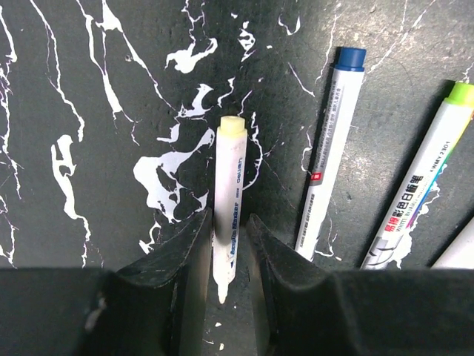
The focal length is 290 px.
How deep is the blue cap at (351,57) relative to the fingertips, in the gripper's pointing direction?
About 1.9 centimetres
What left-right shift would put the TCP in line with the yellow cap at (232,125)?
0.2 centimetres to the right
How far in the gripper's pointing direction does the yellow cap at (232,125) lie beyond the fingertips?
About 1.2 centimetres
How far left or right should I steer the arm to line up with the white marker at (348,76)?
4.4 centimetres to the right
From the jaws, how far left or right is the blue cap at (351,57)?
4.5 centimetres to the right
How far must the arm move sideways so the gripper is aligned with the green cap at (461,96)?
8.5 centimetres to the right
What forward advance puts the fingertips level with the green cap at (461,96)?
About 0.8 centimetres
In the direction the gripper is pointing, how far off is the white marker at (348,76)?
About 1.5 centimetres
